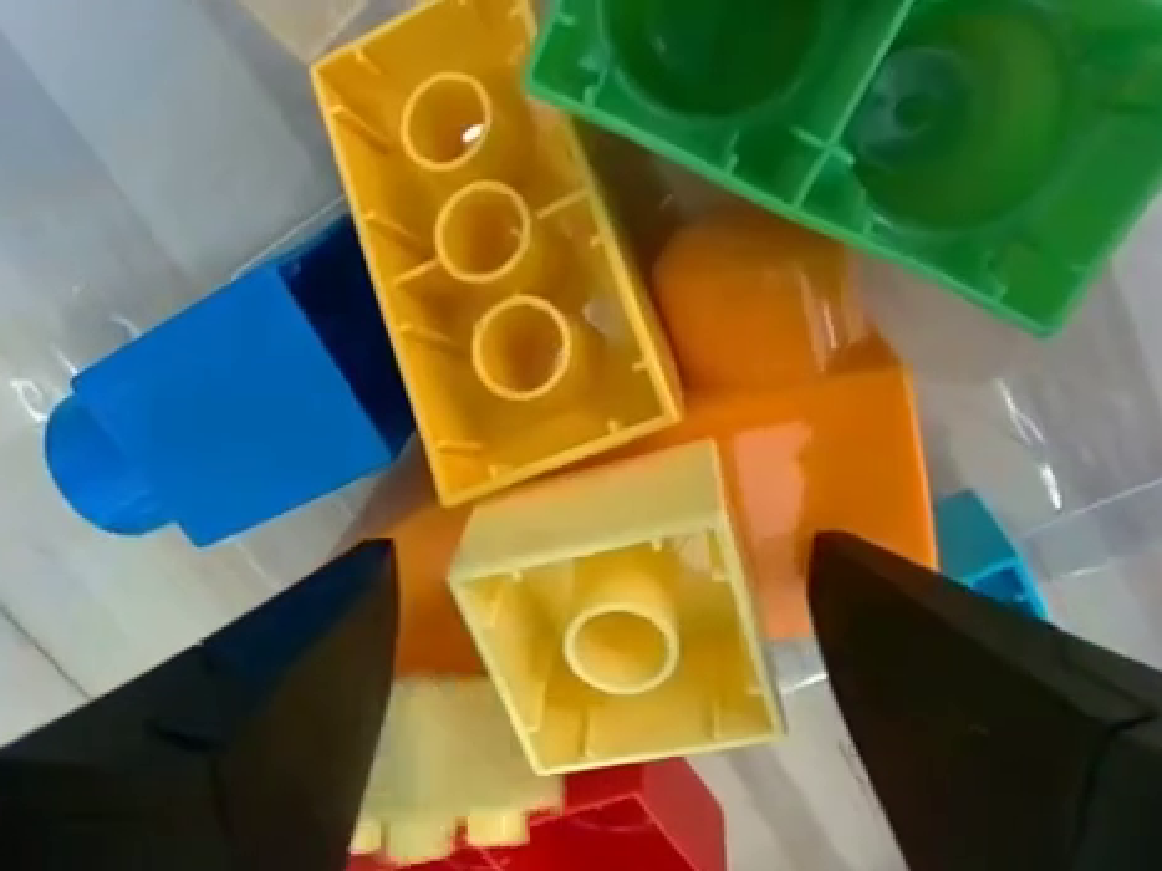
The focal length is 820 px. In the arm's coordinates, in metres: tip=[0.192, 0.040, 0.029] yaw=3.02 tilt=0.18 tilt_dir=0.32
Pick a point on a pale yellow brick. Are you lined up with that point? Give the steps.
Pale yellow brick: at (610, 633)
Going straight down, the gripper lands at: (625, 582)
Error right in the picture ≈ -0.001 m
Error up in the picture ≈ 0.001 m
Picture right, in the arm's axes = (cos(yaw), sin(yaw)) = (cos(3.02), sin(3.02)) = (-0.993, 0.121)
Picture up, in the arm's axes = (-sin(yaw), cos(yaw)) = (-0.121, -0.993)
Move = error right · picture right + error up · picture up = -0.001 · (-0.993, 0.121) + 0.001 · (-0.121, -0.993) = (0.001, -0.001) m
New position = tip + move = (0.192, 0.040) + (0.001, -0.001) = (0.193, 0.039) m
Distance to move = √(0.001² + (-0.001)²) = 0.001 m
Lined up (within 0.02 m)? 0.001 < 0.02, so yes
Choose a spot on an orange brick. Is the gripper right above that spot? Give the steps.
Orange brick: at (812, 409)
Going straight down, the gripper lands at: (625, 582)
Error right in the picture ≈ 0.022 m
Error up in the picture ≈ 0.023 m
Picture right, in the arm's axes = (cos(yaw), sin(yaw)) = (cos(3.02), sin(3.02)) = (-0.993, 0.121)
Picture up, in the arm's axes = (-sin(yaw), cos(yaw)) = (-0.121, -0.993)
Move = error right · picture right + error up · picture up = 0.022 · (-0.993, 0.121) + 0.023 · (-0.121, -0.993) = (-0.025, -0.020) m
New position = tip + move = (0.192, 0.040) + (-0.025, -0.020) = (0.167, 0.020) m
Distance to move = √((-0.025)² + (-0.020)²) = 0.032 m
Lined up (within 0.02 m)? 0.032 ≥ 0.02, so no
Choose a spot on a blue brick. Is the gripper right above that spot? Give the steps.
Blue brick: at (215, 409)
Going straight down, the gripper lands at: (625, 582)
Error right in the picture ≈ -0.057 m
Error up in the picture ≈ 0.020 m
Picture right, in the arm's axes = (cos(yaw), sin(yaw)) = (cos(3.02), sin(3.02)) = (-0.993, 0.121)
Picture up, in the arm's axes = (-sin(yaw), cos(yaw)) = (-0.121, -0.993)
Move = error right · picture right + error up · picture up = -0.057 · (-0.993, 0.121) + 0.020 · (-0.121, -0.993) = (0.054, -0.027) m
New position = tip + move = (0.192, 0.040) + (0.054, -0.027) = (0.246, 0.013) m
Distance to move = √(0.054² + (-0.027)²) = 0.060 m
Lined up (within 0.02 m)? 0.060 ≥ 0.02, so no
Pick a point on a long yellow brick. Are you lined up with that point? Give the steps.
Long yellow brick: at (496, 237)
Going straight down, the gripper lands at: (625, 582)
Error right in the picture ≈ -0.019 m
Error up in the picture ≈ 0.043 m
Picture right, in the arm's axes = (cos(yaw), sin(yaw)) = (cos(3.02), sin(3.02)) = (-0.993, 0.121)
Picture up, in the arm's axes = (-sin(yaw), cos(yaw)) = (-0.121, -0.993)
Move = error right · picture right + error up · picture up = -0.019 · (-0.993, 0.121) + 0.043 · (-0.121, -0.993) = (0.014, -0.045) m
New position = tip + move = (0.192, 0.040) + (0.014, -0.045) = (0.206, -0.005) m
Distance to move = √(0.014² + (-0.045)²) = 0.047 m
Lined up (within 0.02 m)? 0.047 ≥ 0.02, so no
